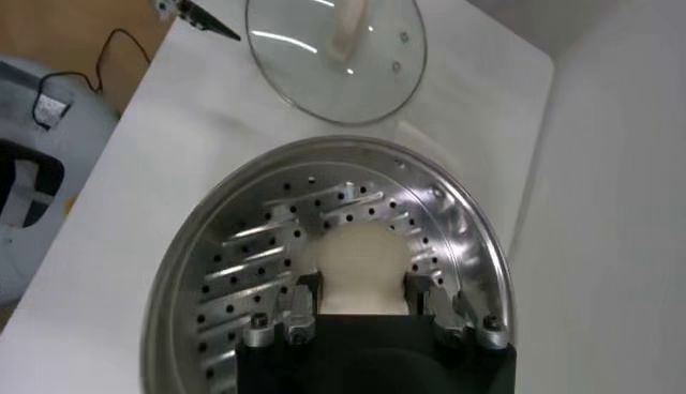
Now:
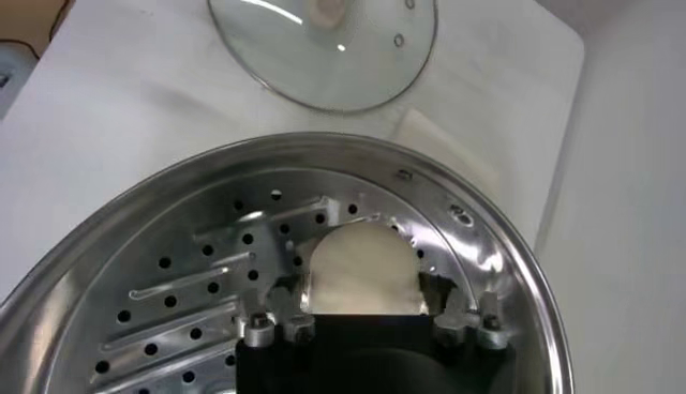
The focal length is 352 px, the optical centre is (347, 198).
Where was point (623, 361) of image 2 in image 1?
[577, 309]
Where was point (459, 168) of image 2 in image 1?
[448, 166]
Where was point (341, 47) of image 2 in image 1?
[350, 71]
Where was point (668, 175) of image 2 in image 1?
[611, 165]
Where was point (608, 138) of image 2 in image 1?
[571, 138]
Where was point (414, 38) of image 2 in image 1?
[408, 64]
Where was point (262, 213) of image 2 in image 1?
[301, 192]
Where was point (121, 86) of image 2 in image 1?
[189, 109]
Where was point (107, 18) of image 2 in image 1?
[178, 61]
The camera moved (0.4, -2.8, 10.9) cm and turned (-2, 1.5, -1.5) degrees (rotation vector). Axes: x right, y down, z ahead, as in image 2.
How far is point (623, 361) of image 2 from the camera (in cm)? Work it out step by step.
Same point in image 1: (577, 309)
Lens distortion: small
Corrected for the turn = (577, 309) rotated by (2, -1.5, 1.5) degrees = (559, 300)
Disparity in x = 559 - 623 = -64 px
Pixels from centre = 559 - 347 = 212 px
Depth = (focal length * move right - pixels from centre * move ahead) / disparity = (352 * 0.4 - 212 * 10.9) / (-64) = (140.8 - 2310.8) / (-64) = -2170 / (-64) = 33.9 cm
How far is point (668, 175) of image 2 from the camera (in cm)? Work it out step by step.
Same point in image 1: (611, 165)
Lens distortion: small
Corrected for the turn = (611, 165) rotated by (2, -1.5, 1.5) degrees = (599, 160)
Disparity in x = 599 - 668 = -69 px
Pixels from centre = 599 - 347 = 252 px
Depth = (focal length * move right - pixels from centre * move ahead) / disparity = (352 * 0.4 - 252 * 10.9) / (-69) = (140.8 - 2746.8) / (-69) = -2606 / (-69) = 37.8 cm
